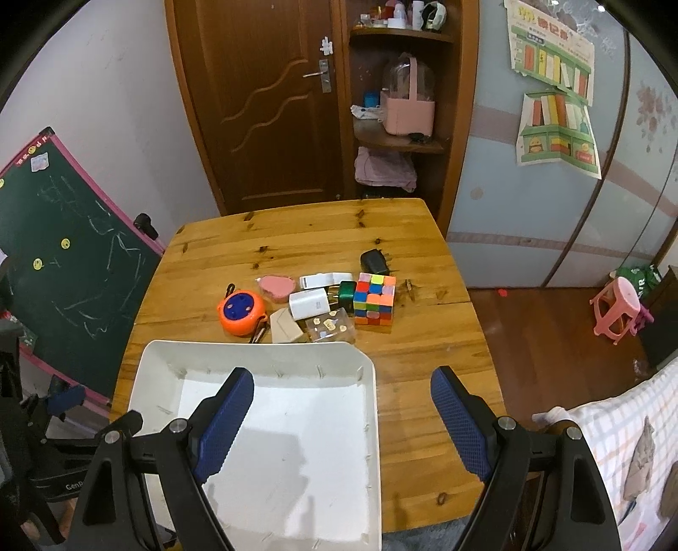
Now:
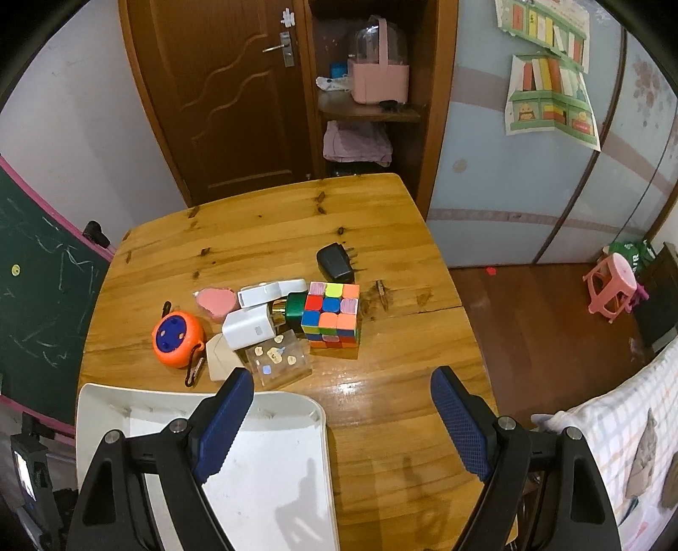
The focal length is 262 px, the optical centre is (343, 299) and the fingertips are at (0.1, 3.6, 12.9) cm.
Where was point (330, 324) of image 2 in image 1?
[375, 301]
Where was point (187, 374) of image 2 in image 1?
[250, 340]
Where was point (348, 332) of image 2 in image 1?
[387, 309]
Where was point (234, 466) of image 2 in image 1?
[285, 416]
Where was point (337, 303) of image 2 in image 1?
[380, 288]
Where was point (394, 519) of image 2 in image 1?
[418, 462]
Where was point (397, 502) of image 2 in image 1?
[420, 446]
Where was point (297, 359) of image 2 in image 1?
[347, 328]
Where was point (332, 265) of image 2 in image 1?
[373, 264]
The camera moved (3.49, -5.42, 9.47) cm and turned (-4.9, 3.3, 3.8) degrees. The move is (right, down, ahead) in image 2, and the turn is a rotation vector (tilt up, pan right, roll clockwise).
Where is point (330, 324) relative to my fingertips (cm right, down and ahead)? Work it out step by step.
Same point in image 1: (375, 301)
Lens distortion: small
Corrected for the turn = (375, 301) rotated by (4.9, -3.3, -3.8) degrees = (359, 277)
Parallax in y = 277 - 324 = -47 px
Pixels from centre = 277 - 299 = -22 px
Depth = (focal length * move down - pixels from centre * move ahead) / parallax = (262 * (-5.42) - (-22) * 9.47) / (-47) = (-1420.04 - (-208.34)) / (-47) = -1211.7 / (-47) = 25.8 cm
Right of the camera = (x - centre x) * depth / focal length = (330 - 343) * 25.8 / 262 = -1.3 cm
Down from the camera = (y - centre y) * depth / focal length = (324 - 299) * 25.8 / 262 = 2.5 cm
Offset = (right, down, depth) - fingertips = (-1.3, 2.5, 25.8) - (0.1, 3.6, 12.9) = (-1.4, -1.1, 12.9) cm
Between the fingers? no
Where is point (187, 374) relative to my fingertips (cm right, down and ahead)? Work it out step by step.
Same point in image 1: (250, 340)
Lens distortion: too large to triangulate
Depth by eye ~ 27.0 cm
Right of the camera ~ -19.0 cm
Down from the camera ~ 9.2 cm
Offset = (right, down, depth) - fingertips = (-19.0, 9.2, 27.0) - (0.1, 3.6, 12.9) = (-19.1, 5.6, 14.1) cm
Between the fingers? no
